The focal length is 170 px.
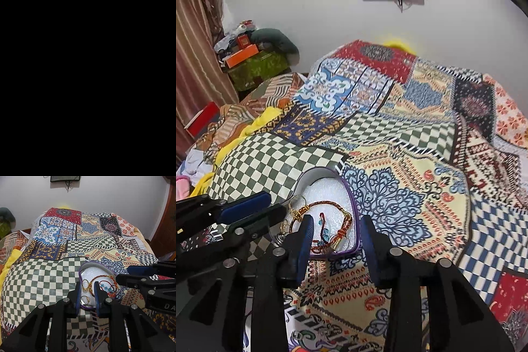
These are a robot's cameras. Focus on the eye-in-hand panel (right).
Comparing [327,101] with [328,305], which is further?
[327,101]

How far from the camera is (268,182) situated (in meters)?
0.215

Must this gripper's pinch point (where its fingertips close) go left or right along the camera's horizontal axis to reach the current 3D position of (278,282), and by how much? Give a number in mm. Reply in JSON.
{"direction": "left", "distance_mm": 19}

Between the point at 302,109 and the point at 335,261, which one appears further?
the point at 302,109

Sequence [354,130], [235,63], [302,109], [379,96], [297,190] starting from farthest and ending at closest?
[235,63] > [379,96] > [302,109] > [354,130] > [297,190]

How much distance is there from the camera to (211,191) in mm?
233

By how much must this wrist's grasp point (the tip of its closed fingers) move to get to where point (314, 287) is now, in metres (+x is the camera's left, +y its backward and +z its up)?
(0.021, -0.005, -0.068)

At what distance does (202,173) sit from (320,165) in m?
0.614

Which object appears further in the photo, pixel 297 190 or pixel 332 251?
pixel 297 190

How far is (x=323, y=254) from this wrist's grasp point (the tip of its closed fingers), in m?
0.036

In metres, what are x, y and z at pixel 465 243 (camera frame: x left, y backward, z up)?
(-0.114, -0.128, -0.065)

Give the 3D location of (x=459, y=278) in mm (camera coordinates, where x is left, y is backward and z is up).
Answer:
(-53, -55, -47)

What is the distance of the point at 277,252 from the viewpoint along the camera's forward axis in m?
0.073

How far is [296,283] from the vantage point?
0.202 ft

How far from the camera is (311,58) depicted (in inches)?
47.66

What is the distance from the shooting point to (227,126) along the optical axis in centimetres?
61.2

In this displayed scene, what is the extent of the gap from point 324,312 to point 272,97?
2.986ft

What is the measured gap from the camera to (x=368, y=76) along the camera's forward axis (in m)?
0.384

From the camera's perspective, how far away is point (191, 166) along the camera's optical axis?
1.643ft

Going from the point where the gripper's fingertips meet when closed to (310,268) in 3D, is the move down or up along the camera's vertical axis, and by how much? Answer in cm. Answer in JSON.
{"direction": "down", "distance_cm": 6.1}

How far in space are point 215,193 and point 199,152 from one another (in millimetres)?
554

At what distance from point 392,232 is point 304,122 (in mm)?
255

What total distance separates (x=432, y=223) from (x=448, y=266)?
9.6 centimetres

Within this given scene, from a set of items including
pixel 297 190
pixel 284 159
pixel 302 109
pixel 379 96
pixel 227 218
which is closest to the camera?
pixel 227 218

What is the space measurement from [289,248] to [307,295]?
0.279ft

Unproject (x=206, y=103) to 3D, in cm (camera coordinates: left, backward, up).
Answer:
(137.5, -102.9, 72.4)

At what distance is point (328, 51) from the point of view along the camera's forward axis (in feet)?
3.648
